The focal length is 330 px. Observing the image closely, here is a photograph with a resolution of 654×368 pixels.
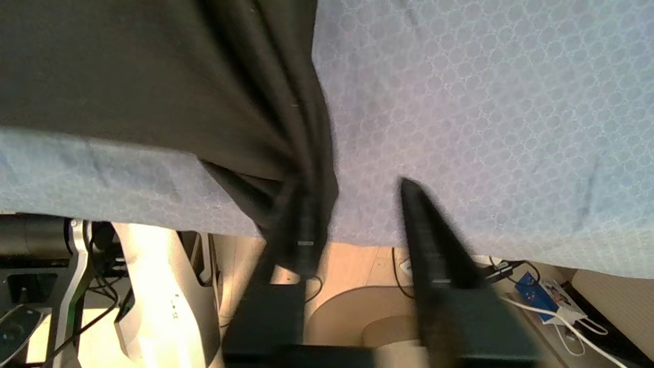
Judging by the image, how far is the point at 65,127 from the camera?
0.418 feet

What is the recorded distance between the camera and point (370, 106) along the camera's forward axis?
0.15 meters

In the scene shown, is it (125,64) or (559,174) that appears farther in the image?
(559,174)

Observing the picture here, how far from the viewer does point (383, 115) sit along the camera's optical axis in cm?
15.2

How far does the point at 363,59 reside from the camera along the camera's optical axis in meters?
0.14

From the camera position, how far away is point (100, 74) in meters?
0.12

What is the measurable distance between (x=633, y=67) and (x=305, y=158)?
159 mm

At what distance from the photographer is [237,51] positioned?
116 millimetres

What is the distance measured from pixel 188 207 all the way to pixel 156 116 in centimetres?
5.1

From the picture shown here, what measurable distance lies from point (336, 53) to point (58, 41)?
10.1 cm

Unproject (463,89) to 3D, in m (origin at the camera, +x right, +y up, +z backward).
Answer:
(0.062, 0.044, -0.149)

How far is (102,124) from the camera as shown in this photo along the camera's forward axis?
0.13 meters

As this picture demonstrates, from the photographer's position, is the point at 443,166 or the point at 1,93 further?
the point at 443,166

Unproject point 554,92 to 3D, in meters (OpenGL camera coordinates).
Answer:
(0.106, 0.044, -0.153)

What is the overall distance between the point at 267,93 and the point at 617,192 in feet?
0.64

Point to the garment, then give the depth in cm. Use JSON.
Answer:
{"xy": [127, 67], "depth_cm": 12.0}

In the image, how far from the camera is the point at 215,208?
16.4cm
